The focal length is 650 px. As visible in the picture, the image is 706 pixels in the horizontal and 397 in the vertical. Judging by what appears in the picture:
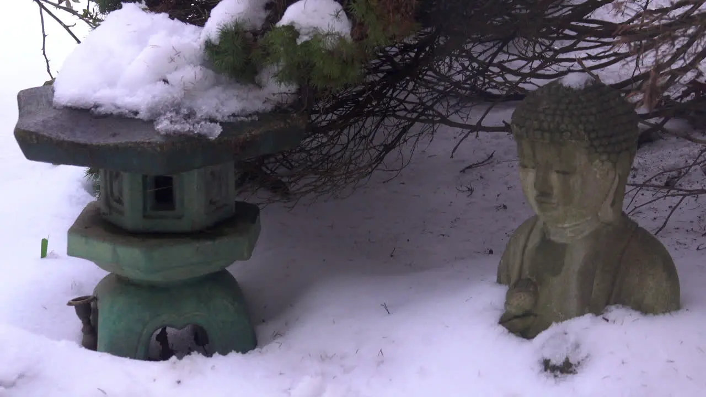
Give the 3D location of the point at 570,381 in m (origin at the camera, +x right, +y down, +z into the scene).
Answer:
(0.73, 0.62, 2.18)

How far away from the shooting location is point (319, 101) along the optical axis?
314 cm

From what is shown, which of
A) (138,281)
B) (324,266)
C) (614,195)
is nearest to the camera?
(614,195)

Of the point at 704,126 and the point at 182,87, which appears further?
the point at 704,126

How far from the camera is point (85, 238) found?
8.88 feet

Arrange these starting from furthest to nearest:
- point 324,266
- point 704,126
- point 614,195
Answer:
point 704,126 → point 324,266 → point 614,195

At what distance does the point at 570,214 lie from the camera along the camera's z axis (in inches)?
89.6

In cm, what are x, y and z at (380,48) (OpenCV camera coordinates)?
(12, -65, 281)

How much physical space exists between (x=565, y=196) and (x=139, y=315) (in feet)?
5.93

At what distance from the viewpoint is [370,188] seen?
471 centimetres

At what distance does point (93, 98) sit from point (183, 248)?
0.69 metres

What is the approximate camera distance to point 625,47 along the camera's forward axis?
3818mm

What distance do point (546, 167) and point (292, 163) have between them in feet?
6.57

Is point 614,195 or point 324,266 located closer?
point 614,195

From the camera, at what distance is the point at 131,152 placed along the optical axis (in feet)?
7.59

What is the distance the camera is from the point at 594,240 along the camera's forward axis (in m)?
2.29

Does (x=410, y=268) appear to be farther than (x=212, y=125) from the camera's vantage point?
Yes

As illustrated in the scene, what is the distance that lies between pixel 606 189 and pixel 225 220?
164cm

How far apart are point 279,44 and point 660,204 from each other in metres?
2.81

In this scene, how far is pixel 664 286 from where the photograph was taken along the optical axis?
223cm

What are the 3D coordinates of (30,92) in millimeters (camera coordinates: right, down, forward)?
(-1424, -469, 2869)

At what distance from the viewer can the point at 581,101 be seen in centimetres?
222

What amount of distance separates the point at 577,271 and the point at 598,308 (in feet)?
0.49
